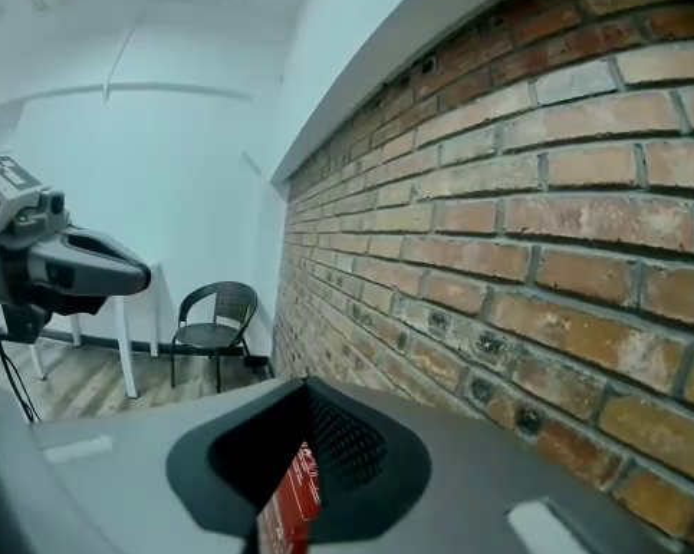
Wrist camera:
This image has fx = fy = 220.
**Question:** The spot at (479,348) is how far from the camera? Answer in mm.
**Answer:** 285 mm

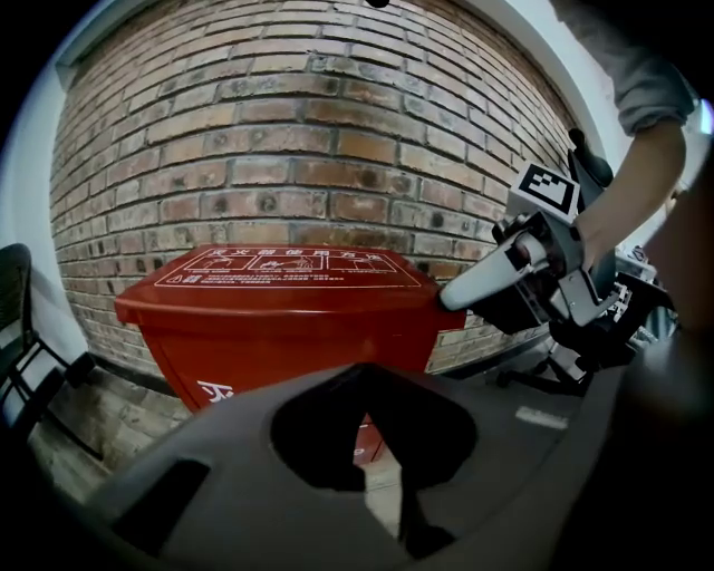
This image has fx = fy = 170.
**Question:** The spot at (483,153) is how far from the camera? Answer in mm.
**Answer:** 303 mm

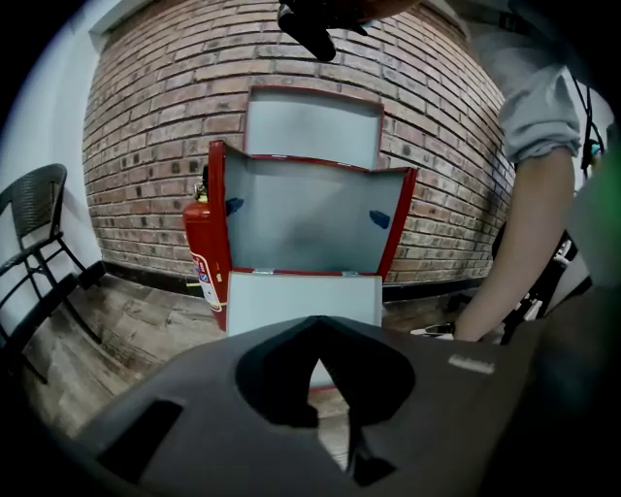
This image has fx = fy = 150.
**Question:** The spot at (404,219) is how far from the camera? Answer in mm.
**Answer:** 245 mm

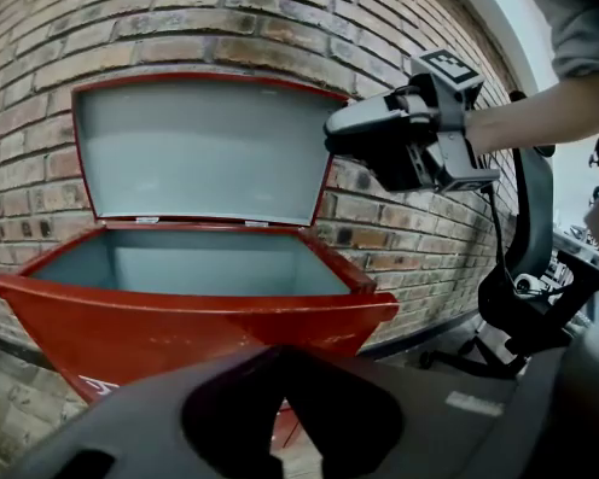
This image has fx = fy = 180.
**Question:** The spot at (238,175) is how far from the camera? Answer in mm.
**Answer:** 269 mm

